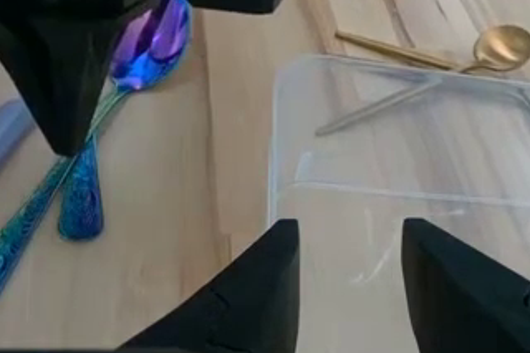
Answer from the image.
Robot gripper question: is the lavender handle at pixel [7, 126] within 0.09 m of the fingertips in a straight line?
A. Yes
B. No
B.
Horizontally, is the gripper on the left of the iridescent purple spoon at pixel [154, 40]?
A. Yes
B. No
B.
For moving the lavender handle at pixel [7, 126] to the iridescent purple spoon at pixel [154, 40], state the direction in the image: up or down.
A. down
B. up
B.
